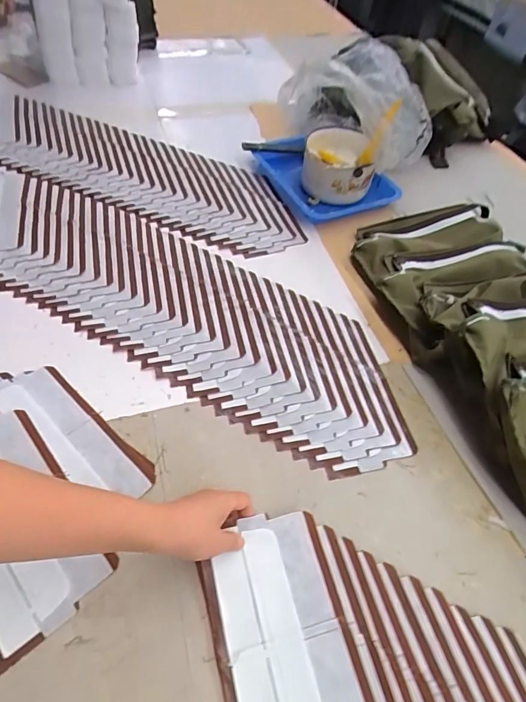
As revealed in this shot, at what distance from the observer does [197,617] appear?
1.348 feet

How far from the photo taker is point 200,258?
73.8cm

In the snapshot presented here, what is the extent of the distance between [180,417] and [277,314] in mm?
214

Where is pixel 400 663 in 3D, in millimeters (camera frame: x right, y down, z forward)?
(127, 287, 389)

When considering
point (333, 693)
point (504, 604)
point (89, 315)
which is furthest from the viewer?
point (89, 315)

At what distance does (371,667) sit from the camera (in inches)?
15.26

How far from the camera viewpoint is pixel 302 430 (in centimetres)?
53.7

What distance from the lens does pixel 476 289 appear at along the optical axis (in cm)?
61.3

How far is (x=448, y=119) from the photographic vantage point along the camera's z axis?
0.863 metres

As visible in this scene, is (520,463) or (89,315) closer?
(520,463)

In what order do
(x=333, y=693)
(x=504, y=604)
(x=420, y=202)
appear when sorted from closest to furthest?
(x=333, y=693) → (x=504, y=604) → (x=420, y=202)

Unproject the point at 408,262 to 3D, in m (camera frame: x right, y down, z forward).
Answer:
(0.236, -0.143, 0.687)

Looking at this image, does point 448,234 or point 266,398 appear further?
point 448,234

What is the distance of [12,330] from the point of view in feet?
2.009

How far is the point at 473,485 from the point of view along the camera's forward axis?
1.672 ft

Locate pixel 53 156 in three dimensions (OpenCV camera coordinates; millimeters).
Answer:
(-437, -405, 881)

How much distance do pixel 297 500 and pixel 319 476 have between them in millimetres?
41

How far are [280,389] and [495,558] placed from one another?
308mm

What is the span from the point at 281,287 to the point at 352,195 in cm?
26.0

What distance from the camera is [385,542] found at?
1.544 ft

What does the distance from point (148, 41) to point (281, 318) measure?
1.021 meters

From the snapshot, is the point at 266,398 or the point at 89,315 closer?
the point at 266,398

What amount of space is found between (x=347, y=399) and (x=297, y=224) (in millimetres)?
373
